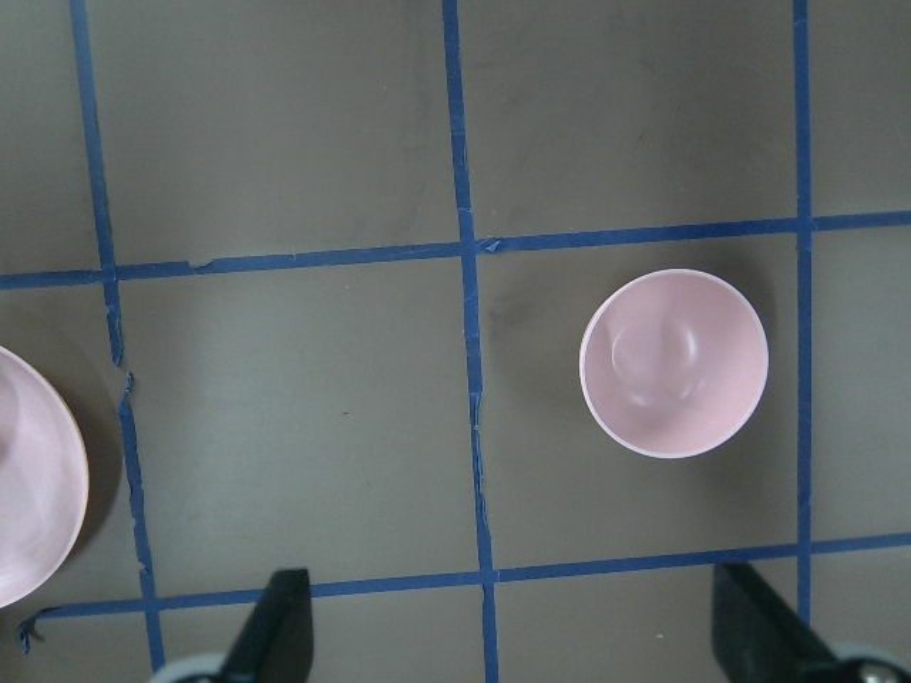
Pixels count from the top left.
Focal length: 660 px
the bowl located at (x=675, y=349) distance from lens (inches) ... 18.1
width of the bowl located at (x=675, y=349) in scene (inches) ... 4.6
